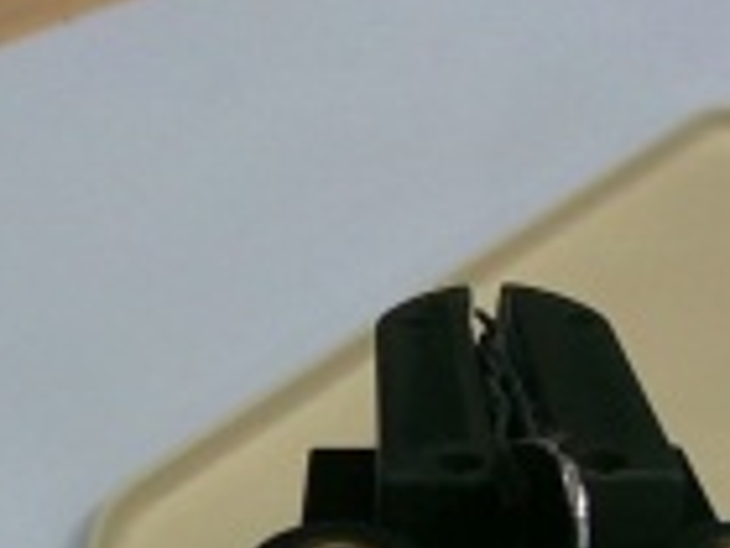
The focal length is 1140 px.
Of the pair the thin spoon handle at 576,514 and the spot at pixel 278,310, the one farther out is the spot at pixel 278,310.
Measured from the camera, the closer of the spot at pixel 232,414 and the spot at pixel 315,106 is the spot at pixel 232,414.
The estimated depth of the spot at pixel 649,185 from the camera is fifty centimetres.
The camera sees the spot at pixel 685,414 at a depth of forty-one centimetres.
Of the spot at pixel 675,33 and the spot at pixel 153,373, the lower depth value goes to the spot at pixel 153,373.
